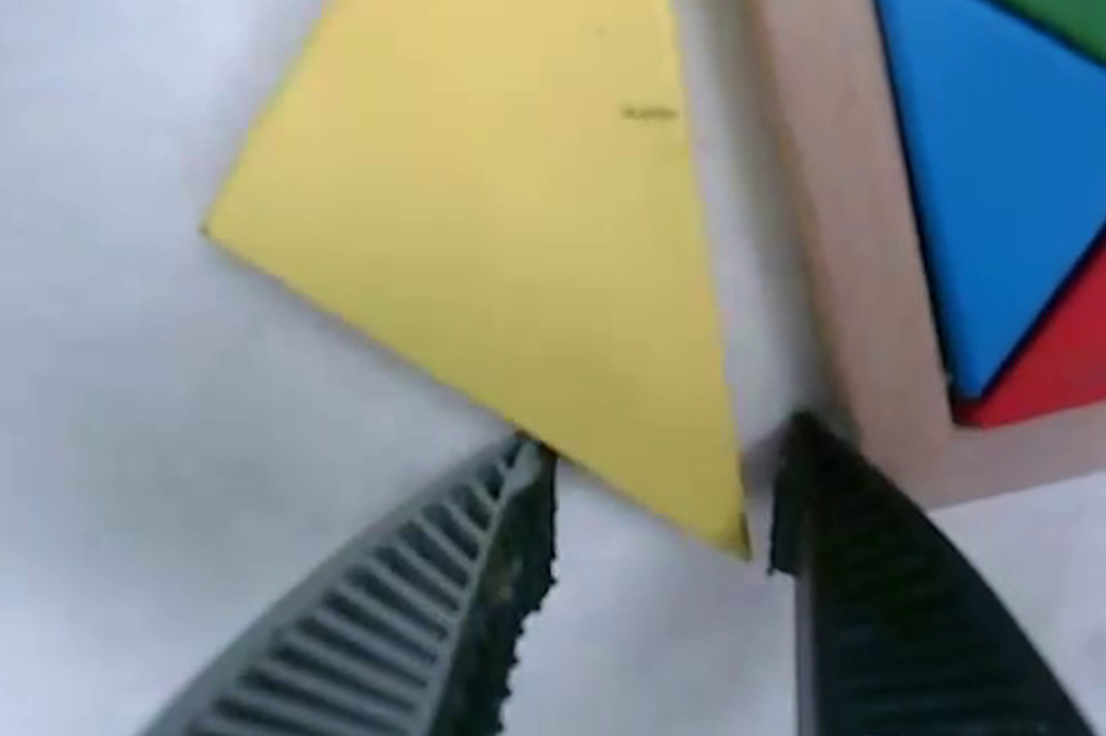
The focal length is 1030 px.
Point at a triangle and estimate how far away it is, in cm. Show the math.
Location: (464, 173)
Opposite edges: (220, 196), (686, 129)
Span in the image = sqrt((686 - 220)**2 + (196 - 129)**2) = 471 px
Physical span ~ 4.8 cm
Depth = focal length * physical span / span in the image = 1030 * 4.8 / 471 = 10.5 cm
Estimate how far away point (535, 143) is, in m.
0.105
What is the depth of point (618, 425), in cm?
11.7
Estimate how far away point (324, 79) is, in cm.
10.3
